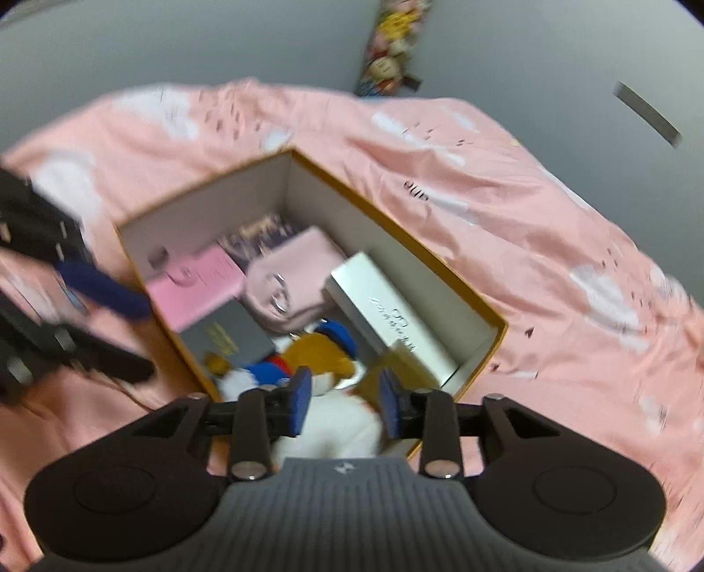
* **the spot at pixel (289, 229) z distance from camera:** 15.6 inches
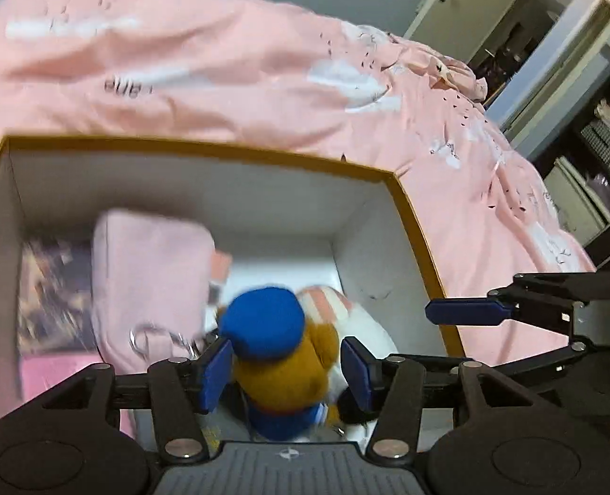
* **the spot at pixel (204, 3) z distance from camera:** 18.4 inches
